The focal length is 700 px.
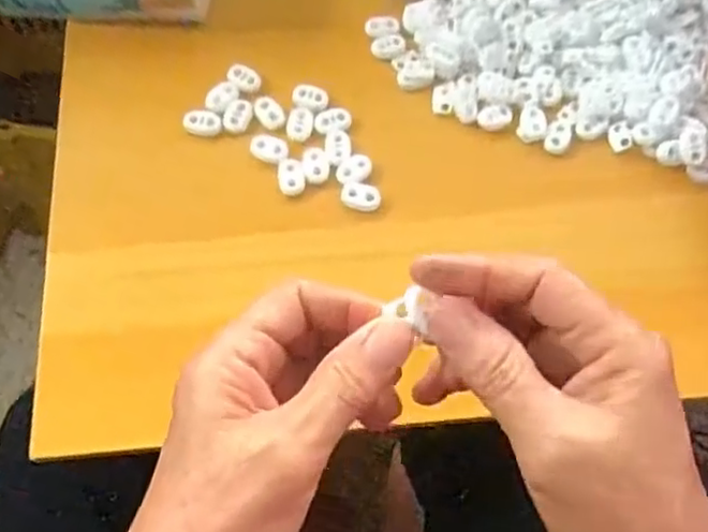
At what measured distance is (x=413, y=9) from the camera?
448mm

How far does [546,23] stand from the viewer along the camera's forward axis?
17.42 inches

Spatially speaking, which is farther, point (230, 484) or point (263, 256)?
point (263, 256)

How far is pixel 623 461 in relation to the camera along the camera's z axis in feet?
0.73

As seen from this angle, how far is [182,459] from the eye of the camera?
0.23m

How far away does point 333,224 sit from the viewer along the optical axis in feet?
1.33

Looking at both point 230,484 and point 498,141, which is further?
point 498,141

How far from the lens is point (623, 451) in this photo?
22.3 cm

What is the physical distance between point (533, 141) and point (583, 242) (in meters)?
0.07

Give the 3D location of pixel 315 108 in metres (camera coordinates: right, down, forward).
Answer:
(-0.023, -0.095, 0.425)

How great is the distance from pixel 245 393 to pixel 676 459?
0.14 meters

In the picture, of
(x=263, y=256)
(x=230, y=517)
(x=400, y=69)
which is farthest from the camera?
(x=400, y=69)

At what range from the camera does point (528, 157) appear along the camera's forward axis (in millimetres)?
421

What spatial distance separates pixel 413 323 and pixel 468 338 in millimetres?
22

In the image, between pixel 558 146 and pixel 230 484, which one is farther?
pixel 558 146

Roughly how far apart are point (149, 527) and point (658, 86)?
36.8 centimetres

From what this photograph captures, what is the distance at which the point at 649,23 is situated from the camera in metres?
0.44

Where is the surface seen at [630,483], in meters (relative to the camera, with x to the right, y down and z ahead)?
(0.087, 0.069, 0.221)

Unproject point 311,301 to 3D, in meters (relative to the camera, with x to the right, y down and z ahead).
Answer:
(-0.016, 0.013, 0.256)

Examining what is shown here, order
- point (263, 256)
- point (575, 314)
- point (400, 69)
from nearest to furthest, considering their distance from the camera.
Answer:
point (575, 314) < point (263, 256) < point (400, 69)

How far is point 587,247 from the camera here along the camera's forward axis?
16.58 inches

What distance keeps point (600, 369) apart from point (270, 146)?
0.800 ft

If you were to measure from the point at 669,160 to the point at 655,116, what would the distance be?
27 mm
